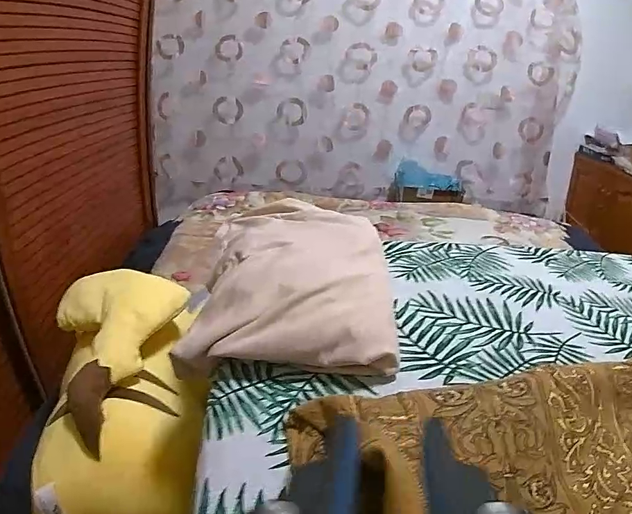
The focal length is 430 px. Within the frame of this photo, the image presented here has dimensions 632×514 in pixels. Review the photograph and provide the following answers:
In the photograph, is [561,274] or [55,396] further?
[55,396]

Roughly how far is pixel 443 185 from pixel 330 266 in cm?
179.8

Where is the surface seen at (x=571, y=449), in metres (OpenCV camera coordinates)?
(0.151, 0.112, 0.205)

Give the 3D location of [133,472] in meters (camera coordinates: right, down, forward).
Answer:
(-0.165, 0.175, 0.315)

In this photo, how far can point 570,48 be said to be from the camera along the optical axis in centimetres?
182.6

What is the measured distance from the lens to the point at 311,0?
1841 mm

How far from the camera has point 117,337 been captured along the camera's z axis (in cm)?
42.4

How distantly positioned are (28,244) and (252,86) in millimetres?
1582

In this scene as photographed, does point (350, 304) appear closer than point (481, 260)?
Yes

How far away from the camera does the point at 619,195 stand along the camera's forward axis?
1.706 m

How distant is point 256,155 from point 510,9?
1.506m

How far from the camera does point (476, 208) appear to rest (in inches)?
61.33

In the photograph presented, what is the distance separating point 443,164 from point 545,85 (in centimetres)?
72.1

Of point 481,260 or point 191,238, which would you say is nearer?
point 481,260

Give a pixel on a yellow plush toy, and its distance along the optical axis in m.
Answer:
[117,415], 0.352 m

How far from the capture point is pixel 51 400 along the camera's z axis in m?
0.672

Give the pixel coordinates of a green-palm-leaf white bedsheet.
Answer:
[540, 296]

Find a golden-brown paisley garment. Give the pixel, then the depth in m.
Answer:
(609,451), 0.201 m

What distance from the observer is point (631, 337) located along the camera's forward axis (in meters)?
0.337

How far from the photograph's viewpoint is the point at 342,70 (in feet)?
6.496
